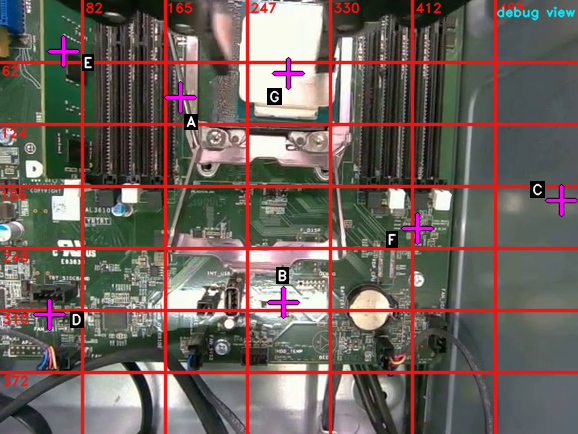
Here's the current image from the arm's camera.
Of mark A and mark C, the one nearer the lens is mark C.
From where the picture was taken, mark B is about 18.6 centimeters away.
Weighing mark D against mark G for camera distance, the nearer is mark G.
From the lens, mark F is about 18.3 centimeters away.
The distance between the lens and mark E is 14.9 centimeters.
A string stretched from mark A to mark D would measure 12.2 centimeters.
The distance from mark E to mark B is 14.2 centimeters.
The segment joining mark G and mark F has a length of 9.4 centimeters.
